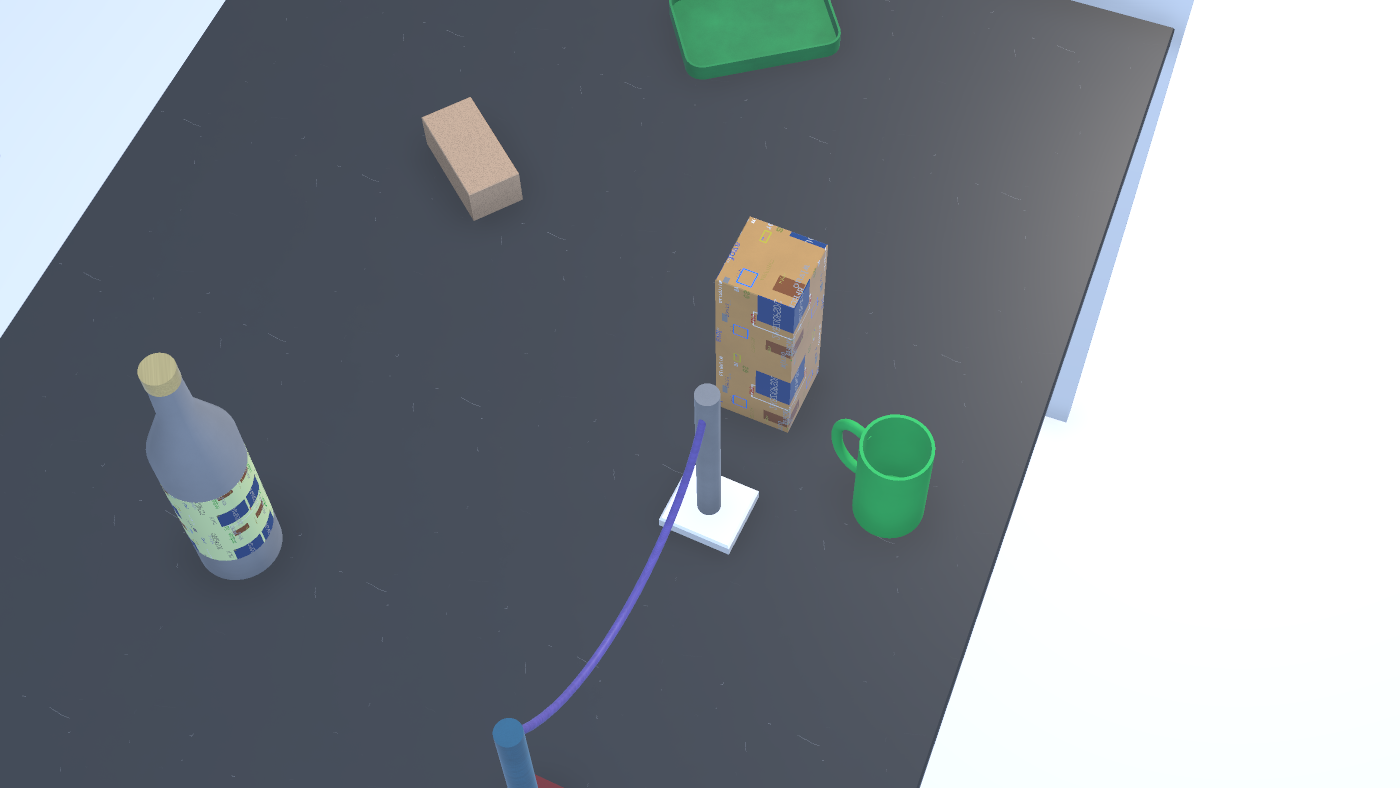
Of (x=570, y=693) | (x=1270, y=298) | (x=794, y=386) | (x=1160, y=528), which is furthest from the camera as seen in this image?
(x=1270, y=298)

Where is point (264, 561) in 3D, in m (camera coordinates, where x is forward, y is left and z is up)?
(1.739, 0.390, -0.150)

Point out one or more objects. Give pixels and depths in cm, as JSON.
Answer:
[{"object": "box", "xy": [769, 322], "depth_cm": 166.9}, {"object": "bottle", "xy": [208, 476], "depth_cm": 158.7}]

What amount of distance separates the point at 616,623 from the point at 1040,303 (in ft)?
1.84

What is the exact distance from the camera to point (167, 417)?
5.050 ft

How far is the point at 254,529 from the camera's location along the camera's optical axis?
169.1cm

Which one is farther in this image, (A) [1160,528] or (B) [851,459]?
(A) [1160,528]

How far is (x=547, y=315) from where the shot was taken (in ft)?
6.19

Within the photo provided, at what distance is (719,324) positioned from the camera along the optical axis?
170.8 centimetres

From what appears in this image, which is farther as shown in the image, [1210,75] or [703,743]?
[1210,75]

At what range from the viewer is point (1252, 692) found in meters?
2.56

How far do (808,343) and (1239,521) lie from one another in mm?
1168

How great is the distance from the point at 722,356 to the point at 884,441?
6.47 inches

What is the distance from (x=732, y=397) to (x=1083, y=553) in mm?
1021

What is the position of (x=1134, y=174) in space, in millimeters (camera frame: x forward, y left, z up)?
(2279, -510, 258)

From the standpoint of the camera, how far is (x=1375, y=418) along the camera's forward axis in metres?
2.77

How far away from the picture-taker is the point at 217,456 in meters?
1.58

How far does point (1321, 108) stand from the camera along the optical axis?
3.06 meters
